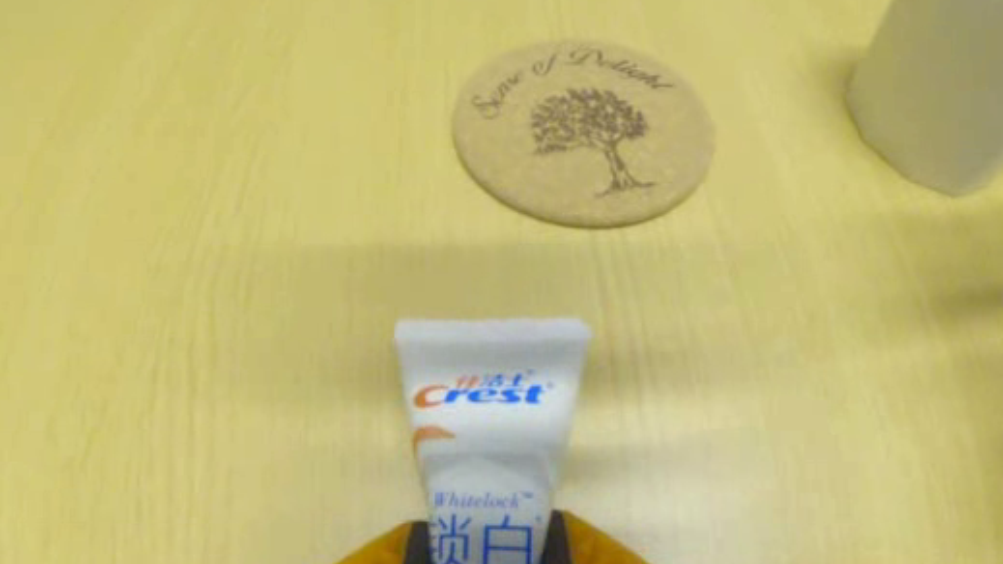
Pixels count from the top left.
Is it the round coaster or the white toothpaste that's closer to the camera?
the white toothpaste
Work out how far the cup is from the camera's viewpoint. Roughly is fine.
18 centimetres
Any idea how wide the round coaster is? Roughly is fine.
9 centimetres
